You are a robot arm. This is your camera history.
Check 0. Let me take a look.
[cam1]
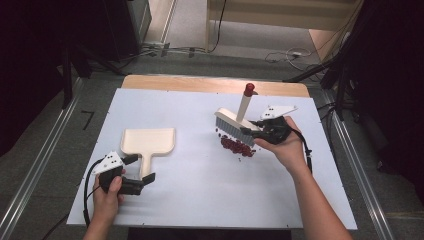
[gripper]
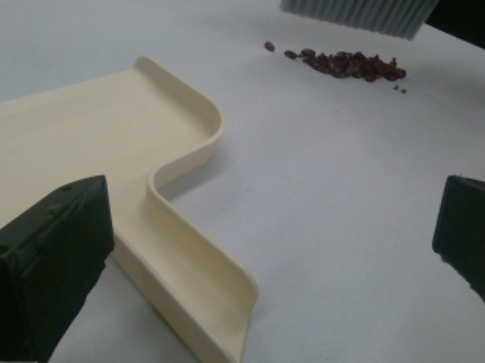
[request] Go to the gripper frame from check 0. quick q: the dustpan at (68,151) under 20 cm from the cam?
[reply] Yes
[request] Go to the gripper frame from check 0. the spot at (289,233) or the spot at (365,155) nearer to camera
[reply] Should be the spot at (289,233).
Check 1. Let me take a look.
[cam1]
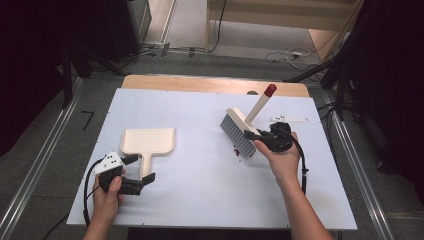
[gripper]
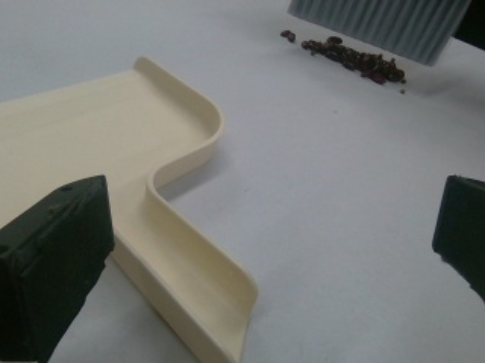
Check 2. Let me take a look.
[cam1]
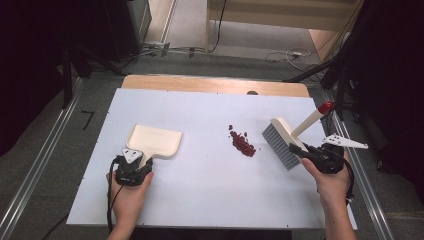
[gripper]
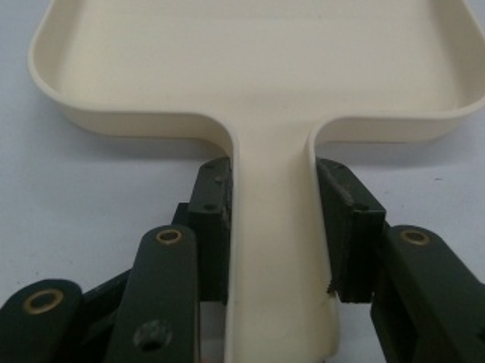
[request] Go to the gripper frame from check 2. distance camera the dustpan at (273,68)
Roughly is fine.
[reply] The dustpan at (273,68) sits about 14 cm away.
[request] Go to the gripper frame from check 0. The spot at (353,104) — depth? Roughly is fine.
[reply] Close to 28 cm.
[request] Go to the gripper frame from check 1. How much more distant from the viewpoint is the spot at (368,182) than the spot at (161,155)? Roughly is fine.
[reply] 3 cm behind.
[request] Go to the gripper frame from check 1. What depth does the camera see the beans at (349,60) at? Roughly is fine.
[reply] Depth: 34 cm.
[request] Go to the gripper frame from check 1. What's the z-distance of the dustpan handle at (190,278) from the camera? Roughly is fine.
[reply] Estimated at 13 cm.
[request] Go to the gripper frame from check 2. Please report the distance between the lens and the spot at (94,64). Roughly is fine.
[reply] Estimated at 13 cm.
